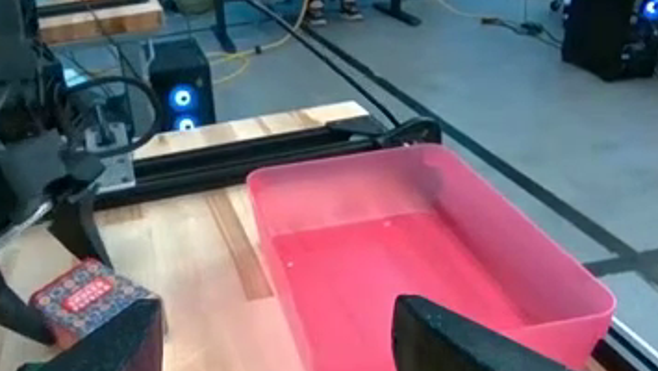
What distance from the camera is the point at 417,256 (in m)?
0.57

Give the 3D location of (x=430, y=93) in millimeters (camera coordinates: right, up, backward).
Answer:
(484, 444, -3120)

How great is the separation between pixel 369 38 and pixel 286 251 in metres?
3.66

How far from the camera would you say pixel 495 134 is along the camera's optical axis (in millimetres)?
2665

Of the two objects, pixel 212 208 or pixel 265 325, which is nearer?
pixel 265 325

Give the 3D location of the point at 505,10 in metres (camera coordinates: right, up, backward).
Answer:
(1.134, 1.144, -4.292)

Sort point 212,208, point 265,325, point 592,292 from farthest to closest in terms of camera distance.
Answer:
point 212,208 → point 265,325 → point 592,292

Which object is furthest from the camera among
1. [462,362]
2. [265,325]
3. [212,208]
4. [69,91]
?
[212,208]

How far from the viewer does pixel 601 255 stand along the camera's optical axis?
189.6 cm

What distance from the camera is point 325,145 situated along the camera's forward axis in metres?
0.77

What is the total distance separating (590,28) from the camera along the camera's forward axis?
3.27 m

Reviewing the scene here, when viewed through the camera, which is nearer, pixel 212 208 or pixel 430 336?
pixel 430 336

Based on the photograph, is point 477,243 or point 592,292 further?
point 477,243

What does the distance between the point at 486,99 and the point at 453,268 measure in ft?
8.58

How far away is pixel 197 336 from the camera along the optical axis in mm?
462

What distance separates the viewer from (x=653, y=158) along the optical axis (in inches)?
96.18

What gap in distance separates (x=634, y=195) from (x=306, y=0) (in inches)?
105.51

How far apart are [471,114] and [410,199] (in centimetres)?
234.0

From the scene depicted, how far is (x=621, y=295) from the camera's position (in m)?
1.72

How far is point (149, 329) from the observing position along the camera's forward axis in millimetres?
88

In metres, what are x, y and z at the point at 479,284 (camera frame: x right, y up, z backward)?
(0.125, -0.085, -0.529)

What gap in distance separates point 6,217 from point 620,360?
17.51 inches

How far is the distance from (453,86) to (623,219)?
1.36 metres
